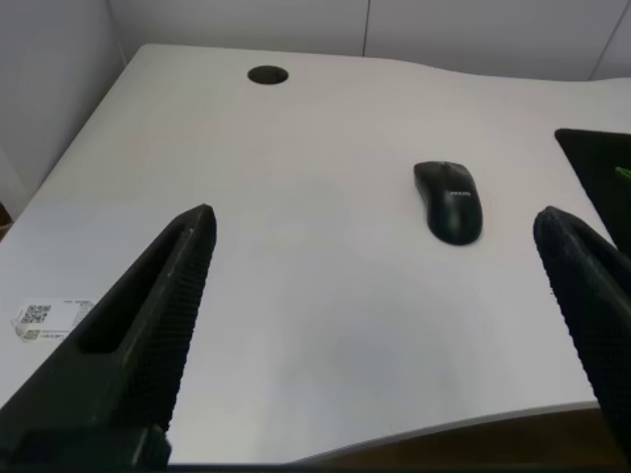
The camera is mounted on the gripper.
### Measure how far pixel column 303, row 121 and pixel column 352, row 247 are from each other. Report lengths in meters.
0.221 m

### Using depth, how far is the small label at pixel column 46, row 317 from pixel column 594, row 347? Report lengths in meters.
0.365 m

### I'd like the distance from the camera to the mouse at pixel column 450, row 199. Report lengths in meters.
0.403 m

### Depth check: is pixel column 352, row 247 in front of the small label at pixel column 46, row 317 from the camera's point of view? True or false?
false

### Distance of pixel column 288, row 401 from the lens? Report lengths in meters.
0.295 m

